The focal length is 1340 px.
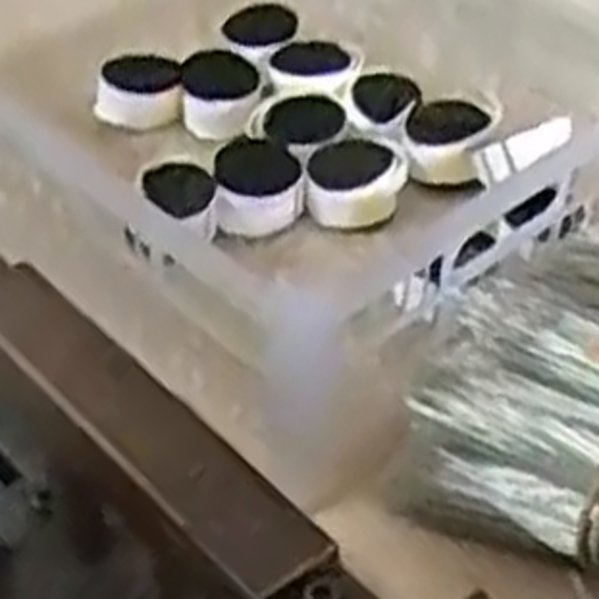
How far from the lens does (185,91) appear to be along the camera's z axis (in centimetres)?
77.0

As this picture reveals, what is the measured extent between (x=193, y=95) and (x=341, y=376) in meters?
0.262

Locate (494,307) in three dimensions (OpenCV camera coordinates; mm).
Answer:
(89, 3, 616)

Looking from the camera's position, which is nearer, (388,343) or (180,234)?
(388,343)

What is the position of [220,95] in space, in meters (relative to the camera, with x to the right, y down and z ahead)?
(-0.045, -0.117, 0.771)

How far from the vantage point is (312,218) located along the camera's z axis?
2.345 feet

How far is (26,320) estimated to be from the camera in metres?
0.427

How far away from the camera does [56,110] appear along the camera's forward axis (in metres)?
0.783

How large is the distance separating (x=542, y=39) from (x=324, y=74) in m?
0.126

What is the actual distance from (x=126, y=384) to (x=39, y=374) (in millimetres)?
27

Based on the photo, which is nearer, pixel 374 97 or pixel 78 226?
pixel 78 226

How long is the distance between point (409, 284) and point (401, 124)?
0.603 ft

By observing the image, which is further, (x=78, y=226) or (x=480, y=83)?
(x=480, y=83)

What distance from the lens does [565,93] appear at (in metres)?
0.703

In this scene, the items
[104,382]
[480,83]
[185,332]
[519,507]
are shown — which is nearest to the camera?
[104,382]

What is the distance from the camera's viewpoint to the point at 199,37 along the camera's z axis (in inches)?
32.57

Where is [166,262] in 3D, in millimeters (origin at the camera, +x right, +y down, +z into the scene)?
(-68, -19, 682)

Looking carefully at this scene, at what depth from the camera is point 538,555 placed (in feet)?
1.789

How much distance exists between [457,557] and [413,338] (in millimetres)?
95

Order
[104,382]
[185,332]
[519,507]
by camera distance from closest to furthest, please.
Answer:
[104,382], [519,507], [185,332]

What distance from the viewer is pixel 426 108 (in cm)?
74.1

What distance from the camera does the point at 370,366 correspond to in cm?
57.3

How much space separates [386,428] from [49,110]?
0.310 meters
